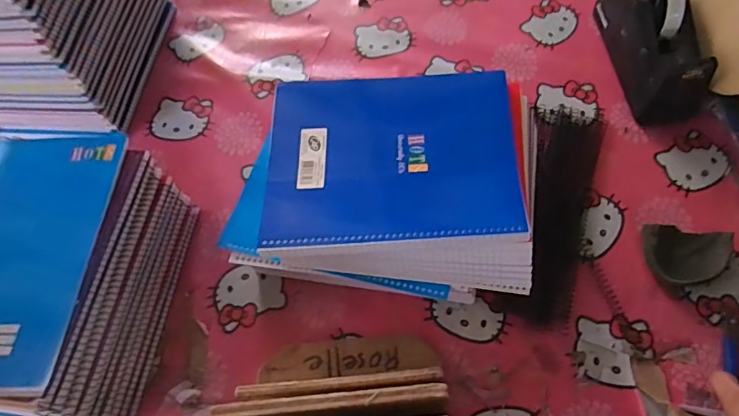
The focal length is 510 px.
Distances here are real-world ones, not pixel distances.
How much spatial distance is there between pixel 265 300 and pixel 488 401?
0.264 m

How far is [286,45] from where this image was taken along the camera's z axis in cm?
76.1

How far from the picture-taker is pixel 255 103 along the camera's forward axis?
27.76 inches

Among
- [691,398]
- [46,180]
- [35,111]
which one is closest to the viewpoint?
[691,398]

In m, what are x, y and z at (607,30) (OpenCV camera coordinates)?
(0.319, -0.236, 0.656)

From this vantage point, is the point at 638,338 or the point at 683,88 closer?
the point at 638,338

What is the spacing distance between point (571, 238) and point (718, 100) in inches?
10.43

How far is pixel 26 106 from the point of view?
68.3 cm

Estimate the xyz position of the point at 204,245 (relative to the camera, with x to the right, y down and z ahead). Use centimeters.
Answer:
(-19.3, 4.5, 61.6)

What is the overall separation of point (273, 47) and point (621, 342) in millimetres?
605

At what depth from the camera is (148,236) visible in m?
0.545

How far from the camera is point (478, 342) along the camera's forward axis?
0.523 metres

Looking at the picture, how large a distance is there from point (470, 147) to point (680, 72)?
0.268m

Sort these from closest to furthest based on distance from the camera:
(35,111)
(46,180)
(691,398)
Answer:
(691,398) < (46,180) < (35,111)

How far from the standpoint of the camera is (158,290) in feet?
1.854

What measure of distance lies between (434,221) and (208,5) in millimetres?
564

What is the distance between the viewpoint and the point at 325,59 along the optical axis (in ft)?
2.419

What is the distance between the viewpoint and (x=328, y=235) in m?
0.482

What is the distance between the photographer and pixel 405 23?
0.742 m

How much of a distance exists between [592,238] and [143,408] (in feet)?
1.685

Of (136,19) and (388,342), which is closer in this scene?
(388,342)

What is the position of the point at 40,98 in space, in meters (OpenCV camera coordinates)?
(-0.403, -0.134, 0.666)
